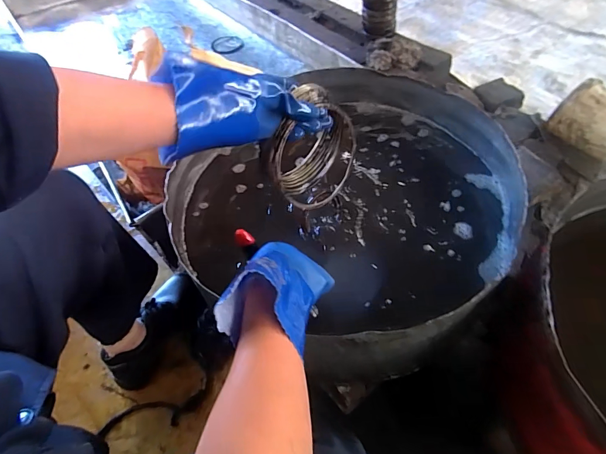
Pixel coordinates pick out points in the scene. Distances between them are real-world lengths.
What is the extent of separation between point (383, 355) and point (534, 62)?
1.35 metres

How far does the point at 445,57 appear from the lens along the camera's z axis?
3.762ft

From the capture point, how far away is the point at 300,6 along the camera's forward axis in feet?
4.83

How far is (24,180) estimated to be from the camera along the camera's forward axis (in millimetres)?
293

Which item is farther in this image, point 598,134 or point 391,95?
point 598,134

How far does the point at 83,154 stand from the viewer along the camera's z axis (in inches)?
13.51

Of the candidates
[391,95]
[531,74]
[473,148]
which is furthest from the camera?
[531,74]

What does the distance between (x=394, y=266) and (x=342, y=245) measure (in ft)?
0.29

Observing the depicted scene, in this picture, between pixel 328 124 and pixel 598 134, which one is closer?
pixel 328 124

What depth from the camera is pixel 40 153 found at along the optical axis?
288 mm

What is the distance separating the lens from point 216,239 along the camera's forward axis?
0.63 m

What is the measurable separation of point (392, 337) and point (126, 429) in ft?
1.91

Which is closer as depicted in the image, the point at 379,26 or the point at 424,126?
the point at 424,126

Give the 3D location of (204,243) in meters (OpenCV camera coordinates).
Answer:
(-0.167, 0.027, 0.631)

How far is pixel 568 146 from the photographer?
3.366 feet

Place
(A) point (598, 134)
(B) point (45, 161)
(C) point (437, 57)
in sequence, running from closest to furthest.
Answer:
(B) point (45, 161) < (A) point (598, 134) < (C) point (437, 57)

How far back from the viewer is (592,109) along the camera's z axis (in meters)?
0.96

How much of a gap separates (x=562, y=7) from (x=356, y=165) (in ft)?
4.79

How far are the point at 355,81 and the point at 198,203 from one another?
0.41m

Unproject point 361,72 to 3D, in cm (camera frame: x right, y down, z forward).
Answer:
(11.9, -31.4, 75.3)

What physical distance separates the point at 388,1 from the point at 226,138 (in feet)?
3.29

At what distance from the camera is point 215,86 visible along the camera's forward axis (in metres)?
0.42

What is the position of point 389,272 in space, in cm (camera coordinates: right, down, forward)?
(13.3, 7.0, 56.9)
